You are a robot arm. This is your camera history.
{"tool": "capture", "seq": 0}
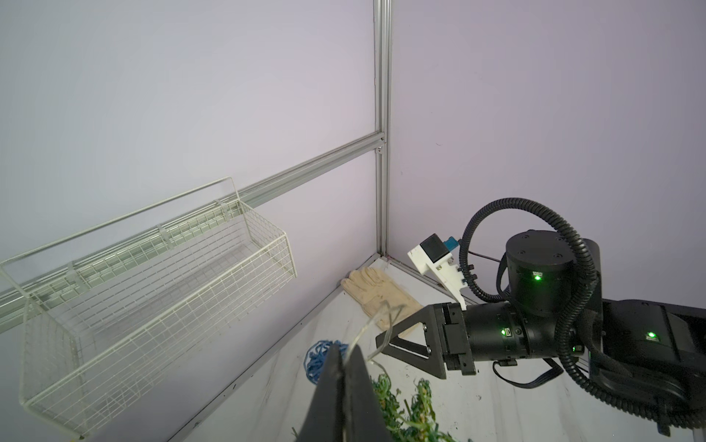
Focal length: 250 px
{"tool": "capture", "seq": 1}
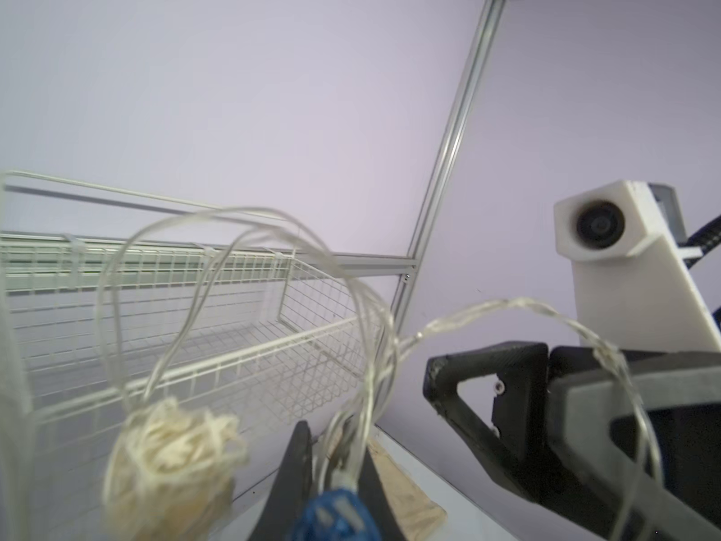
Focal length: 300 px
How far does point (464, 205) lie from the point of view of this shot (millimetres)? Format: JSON {"value_mm": 710}
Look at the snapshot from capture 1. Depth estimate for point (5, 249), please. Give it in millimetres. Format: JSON {"value_mm": 166}
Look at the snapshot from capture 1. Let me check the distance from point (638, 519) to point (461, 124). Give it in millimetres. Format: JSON {"value_mm": 723}
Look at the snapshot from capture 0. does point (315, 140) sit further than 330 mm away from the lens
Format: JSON {"value": true}
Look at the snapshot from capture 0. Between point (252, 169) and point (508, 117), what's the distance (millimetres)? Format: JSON {"value_mm": 511}
